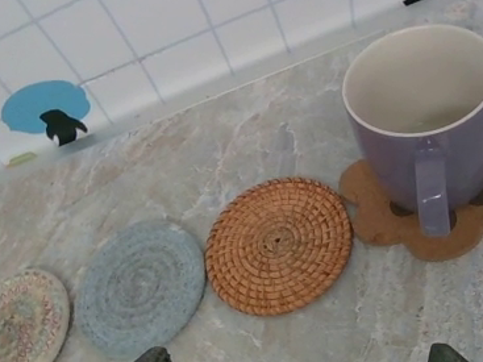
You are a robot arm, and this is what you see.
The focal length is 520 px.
### Tell me whether the flower-shaped cork coaster near (481, 206) needs to go down or up in the image to reach the purple cup.
Up

### As seen in the frame, should the blue-grey coaster near (140, 286) be carried up or down to reach the flower-shaped cork coaster near (481, 206)?
Up

### The blue-grey coaster near (140, 286) doesn't move. Which way, right or left, does the flower-shaped cork coaster near (481, 206) need to travel in the image to reach it?
Left

### Please say whether the blue-grey coaster near (140, 286) is too wide for gripper fingers that open to 60 mm. Yes or no?
Yes

### In the picture, is the flower-shaped cork coaster near (481, 206) further left or further right than the woven coaster near (278, 245)?
Right

### The woven coaster near (278, 245) stays where it is. Does the purple cup need to be moved left or right to reach it?
Left

